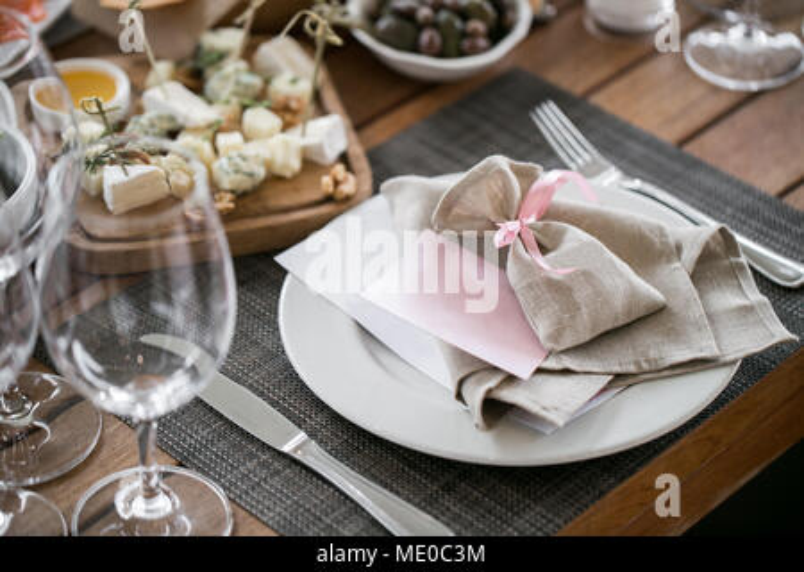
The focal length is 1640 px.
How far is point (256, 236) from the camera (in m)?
1.02
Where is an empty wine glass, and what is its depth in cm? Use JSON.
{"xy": [133, 313], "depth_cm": 81.7}
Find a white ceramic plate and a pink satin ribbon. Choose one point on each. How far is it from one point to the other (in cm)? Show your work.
White ceramic plate: pixel (443, 419), depth ≈ 86.5 cm
Pink satin ribbon: pixel (536, 211), depth ≈ 94.0 cm
Difference in the image plane ≈ 12.5 cm
Depth difference = 94.0 − 86.5 = 7.5 cm
Straight-line distance = √(difference in the image plane² + depth difference²) = √(12.5² + 7.5²) = 14.6 cm
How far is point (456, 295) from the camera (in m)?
0.92
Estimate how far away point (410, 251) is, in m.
0.95
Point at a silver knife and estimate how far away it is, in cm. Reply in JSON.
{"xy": [302, 445], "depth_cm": 86.8}
